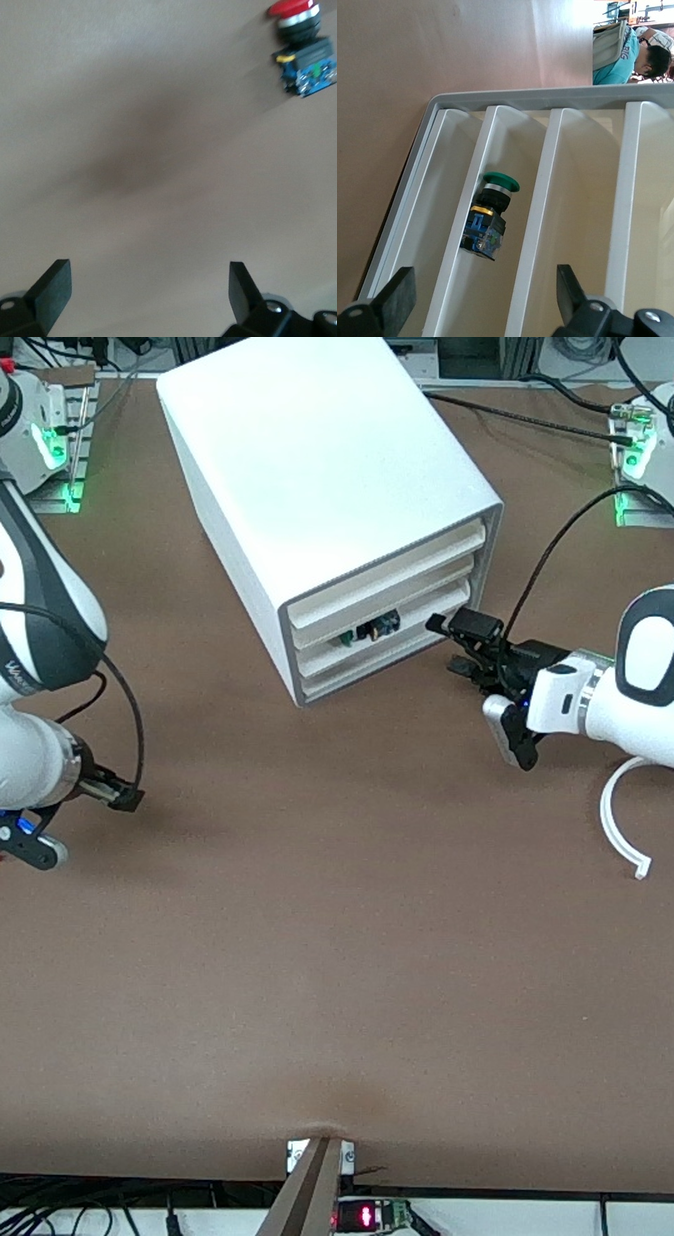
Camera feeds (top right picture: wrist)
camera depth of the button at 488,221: 9.6 inches
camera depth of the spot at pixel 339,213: 9.0 inches
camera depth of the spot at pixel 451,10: 13.3 inches
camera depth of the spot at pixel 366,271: 10.2 inches
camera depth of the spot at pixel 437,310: 8.8 inches
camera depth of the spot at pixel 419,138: 11.7 inches
